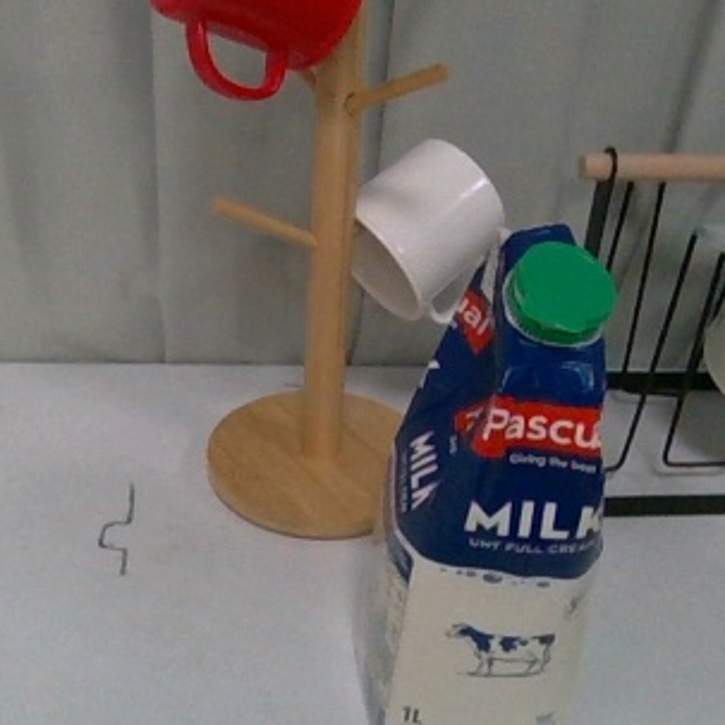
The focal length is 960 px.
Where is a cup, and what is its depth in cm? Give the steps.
Location: (427, 214)
Edge pixels: (377, 301), (465, 155)
Apparent size = sqrt((465 - 377)^2 + (301 - 155)^2) = 170 px
Physical size ≈ 8.9 cm
Depth = focal length * physical size / apparent size = 960 * 8.9 / 170 = 50.3 cm
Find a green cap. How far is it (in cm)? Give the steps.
Location: (561, 293)
Edge pixels: (518, 264), (602, 324)
Apparent size = sqrt((602 - 518)^2 + (324 - 264)^2) = 103 px
Physical size ≈ 3.0 cm
Depth = focal length * physical size / apparent size = 960 * 3.0 / 103 = 28.0 cm
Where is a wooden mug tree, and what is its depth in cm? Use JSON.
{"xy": [300, 455], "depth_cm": 53.5}
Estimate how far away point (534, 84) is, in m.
0.513
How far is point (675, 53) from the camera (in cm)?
52.0
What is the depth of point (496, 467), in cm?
29.9
